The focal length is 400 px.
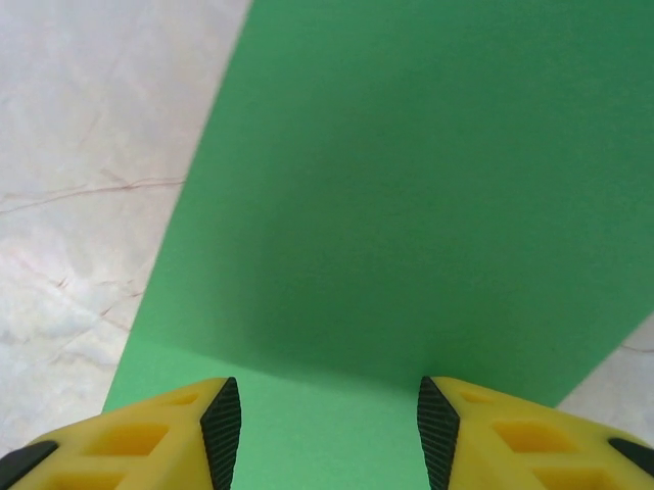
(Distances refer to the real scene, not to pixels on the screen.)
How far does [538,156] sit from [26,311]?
0.142 meters

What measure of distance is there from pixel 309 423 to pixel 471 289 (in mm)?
57

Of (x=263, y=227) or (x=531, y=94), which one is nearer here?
(x=531, y=94)

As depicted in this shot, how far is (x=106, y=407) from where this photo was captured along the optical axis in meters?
0.125

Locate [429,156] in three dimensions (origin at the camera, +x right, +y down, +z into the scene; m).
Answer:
(0.022, -0.018, 0.081)

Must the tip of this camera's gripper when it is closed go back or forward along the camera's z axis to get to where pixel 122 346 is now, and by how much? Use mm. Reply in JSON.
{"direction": "forward", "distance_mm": 23}

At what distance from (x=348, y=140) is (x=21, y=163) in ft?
0.281

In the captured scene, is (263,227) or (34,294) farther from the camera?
(34,294)

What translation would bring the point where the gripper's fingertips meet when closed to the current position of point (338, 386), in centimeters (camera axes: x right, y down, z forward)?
(0.3, 0.1, 1.1)

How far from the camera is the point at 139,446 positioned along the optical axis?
0.239 feet

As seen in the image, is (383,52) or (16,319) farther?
(16,319)

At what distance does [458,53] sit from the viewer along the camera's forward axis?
74 millimetres

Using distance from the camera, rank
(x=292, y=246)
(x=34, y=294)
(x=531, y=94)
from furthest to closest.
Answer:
(x=34, y=294)
(x=292, y=246)
(x=531, y=94)

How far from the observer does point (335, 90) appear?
0.081m

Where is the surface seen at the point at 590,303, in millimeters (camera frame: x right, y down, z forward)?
(56, 12, 83)

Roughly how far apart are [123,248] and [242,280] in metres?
0.034

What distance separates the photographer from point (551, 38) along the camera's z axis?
0.231 feet

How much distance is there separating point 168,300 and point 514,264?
3.36 inches

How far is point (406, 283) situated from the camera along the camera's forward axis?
0.091 metres

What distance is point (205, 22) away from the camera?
0.082m

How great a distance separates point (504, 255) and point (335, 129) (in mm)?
44

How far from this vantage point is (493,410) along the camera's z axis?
0.072 metres

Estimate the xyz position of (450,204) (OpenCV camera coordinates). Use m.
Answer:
(0.027, -0.009, 0.083)

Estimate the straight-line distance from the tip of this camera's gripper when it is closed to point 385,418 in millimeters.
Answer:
21

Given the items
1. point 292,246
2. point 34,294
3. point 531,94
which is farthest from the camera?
point 34,294

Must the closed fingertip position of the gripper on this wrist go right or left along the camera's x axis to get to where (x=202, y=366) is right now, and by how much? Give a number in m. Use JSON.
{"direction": "left", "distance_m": 0.035}

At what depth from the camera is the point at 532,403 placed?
74 mm
